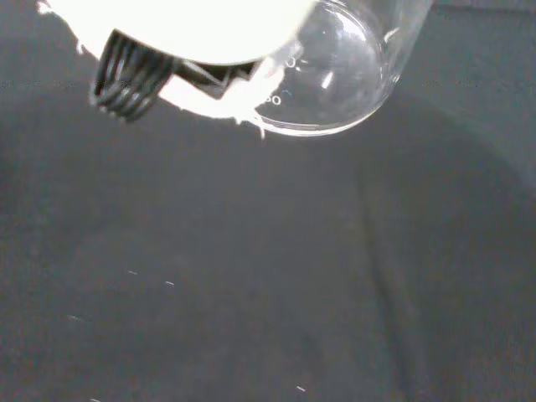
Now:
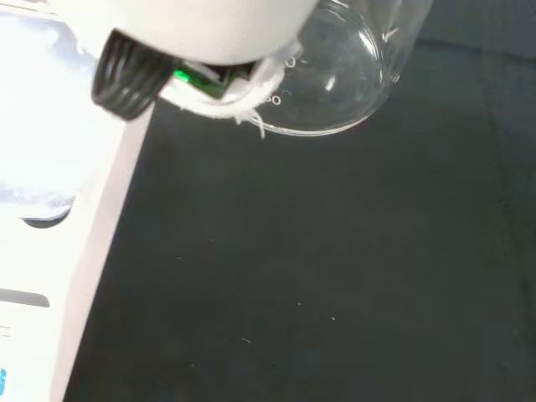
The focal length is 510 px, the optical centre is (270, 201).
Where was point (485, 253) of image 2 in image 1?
[332, 198]
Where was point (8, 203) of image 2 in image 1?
out of view
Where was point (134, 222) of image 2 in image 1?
out of view
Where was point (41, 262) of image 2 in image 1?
out of view
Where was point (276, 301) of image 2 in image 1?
[106, 272]
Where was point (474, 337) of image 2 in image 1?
[317, 282]
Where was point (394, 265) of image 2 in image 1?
[237, 220]
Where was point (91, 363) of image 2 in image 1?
out of view
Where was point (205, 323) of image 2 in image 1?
[24, 304]
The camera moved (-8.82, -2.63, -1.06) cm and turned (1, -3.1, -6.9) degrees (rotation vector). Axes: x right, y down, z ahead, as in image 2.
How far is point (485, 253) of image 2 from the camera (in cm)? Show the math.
In image 1: (332, 198)
Lens distortion: small
With the camera's turn undone = (332, 198) rotated by (-1, 3.1, 6.9) degrees = (360, 216)
Shift in x = 360 − 485 = -125 px
Pixels from centre = 360 − 270 = 90 px
Depth = (focal length × move right − pixels from centre × move ahead) ÷ shift = (510 × (-8.82) − 90 × (-1.06)) ÷ (-125) = (-4498.2 − (-95.4)) ÷ (-125) = -4402.8 ÷ (-125) = 35.2 cm
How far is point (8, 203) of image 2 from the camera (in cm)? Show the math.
In image 1: out of view, so can't triangulate
Depth by eye ≈ 25.4 cm
